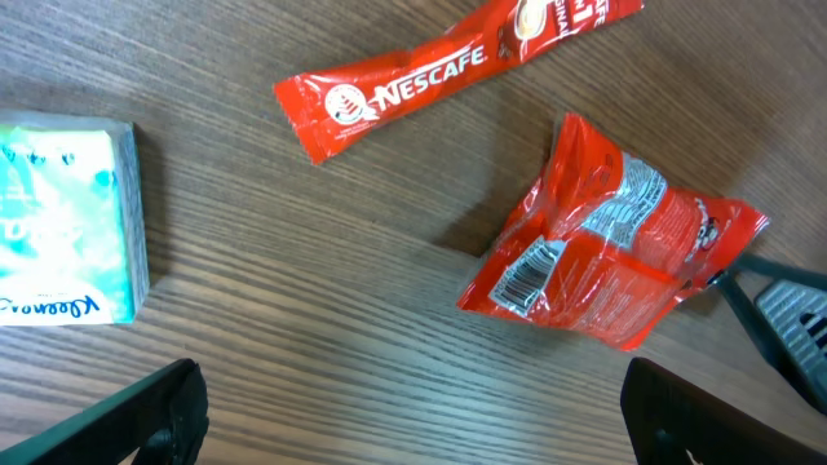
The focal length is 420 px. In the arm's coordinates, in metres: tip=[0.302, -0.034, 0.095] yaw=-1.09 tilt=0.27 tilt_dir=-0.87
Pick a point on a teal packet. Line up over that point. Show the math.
Teal packet: at (73, 239)
Spot straight below the gripper: (350, 218)
Offset right in the picture: about -0.096 m
Offset up in the picture: about 0.011 m, ignoring height (the point only appears below the landing spot because of the viewpoint)
Picture right, in the arm's axes = (cos(yaw), sin(yaw)) = (cos(-1.09), sin(-1.09)) = (0.462, -0.887)
Picture up, in the arm's axes = (-sin(yaw), cos(yaw)) = (0.887, 0.462)
Move = offset right * picture right + offset up * picture up = -0.096 * (0.462, -0.887) + 0.011 * (0.887, 0.462) = (-0.035, 0.090) m
Target = tip + move = (0.302, -0.034) + (-0.035, 0.090) = (0.267, 0.056) m
Length of the move = sqrt((-0.035)^2 + 0.090^2) = 0.097 m
Lined up before the move (within 0.02 m)? 0.097 >= 0.02, so no
